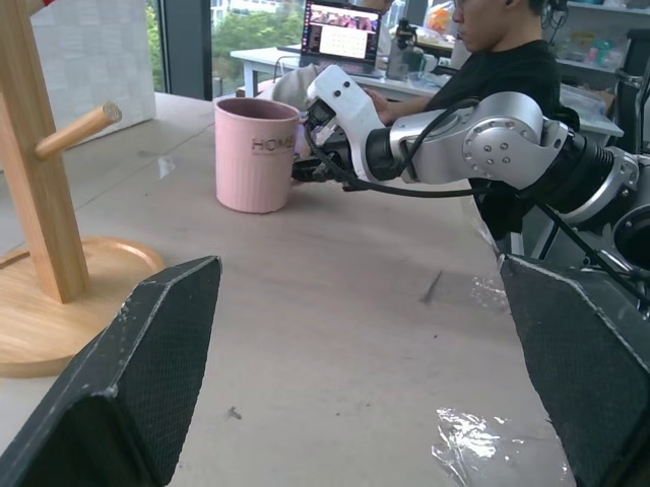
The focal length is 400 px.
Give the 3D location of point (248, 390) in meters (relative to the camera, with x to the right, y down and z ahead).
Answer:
(-0.043, 0.082, 0.226)

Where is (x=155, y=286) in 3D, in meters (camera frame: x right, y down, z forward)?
(-0.031, 0.008, 0.074)

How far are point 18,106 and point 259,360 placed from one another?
0.600 ft

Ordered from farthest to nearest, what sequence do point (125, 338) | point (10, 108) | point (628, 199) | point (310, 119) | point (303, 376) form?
1. point (310, 119)
2. point (628, 199)
3. point (303, 376)
4. point (10, 108)
5. point (125, 338)

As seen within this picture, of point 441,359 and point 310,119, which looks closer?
point 441,359

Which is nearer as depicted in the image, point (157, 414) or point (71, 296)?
point (157, 414)

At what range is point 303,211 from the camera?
16.37 inches

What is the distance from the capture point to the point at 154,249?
0.325m

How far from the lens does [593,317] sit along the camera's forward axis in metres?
0.067

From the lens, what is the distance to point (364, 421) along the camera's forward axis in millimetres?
221

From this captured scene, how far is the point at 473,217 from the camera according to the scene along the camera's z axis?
0.464 m

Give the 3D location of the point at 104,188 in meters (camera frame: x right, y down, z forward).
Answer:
(-0.223, -0.058, 0.401)

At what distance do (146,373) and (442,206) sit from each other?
17.88 inches

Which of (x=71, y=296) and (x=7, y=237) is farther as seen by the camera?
(x=7, y=237)

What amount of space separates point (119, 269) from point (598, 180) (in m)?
0.360

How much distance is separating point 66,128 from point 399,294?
246 mm

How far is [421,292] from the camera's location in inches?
12.95

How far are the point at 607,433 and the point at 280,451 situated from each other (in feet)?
0.553

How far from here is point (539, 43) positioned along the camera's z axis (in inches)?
34.07

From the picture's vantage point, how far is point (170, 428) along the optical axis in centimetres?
7.1

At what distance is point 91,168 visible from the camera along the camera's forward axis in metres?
0.431

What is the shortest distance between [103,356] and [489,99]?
328mm

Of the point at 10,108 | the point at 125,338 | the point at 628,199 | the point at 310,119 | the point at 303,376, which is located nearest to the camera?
the point at 125,338
